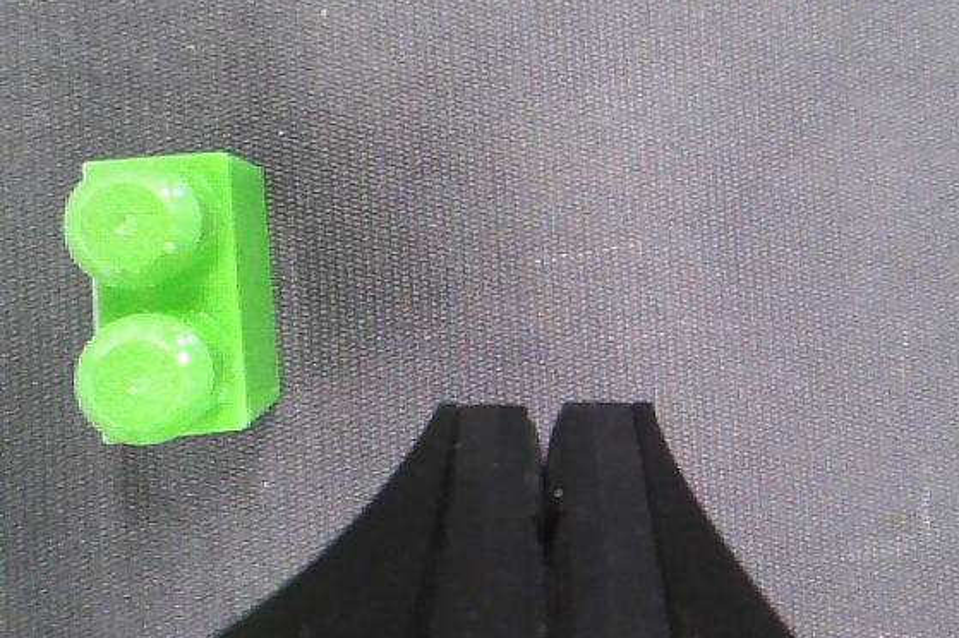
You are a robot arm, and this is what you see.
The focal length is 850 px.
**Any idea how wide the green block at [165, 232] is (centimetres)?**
4.2

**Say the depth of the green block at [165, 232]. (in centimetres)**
17.4

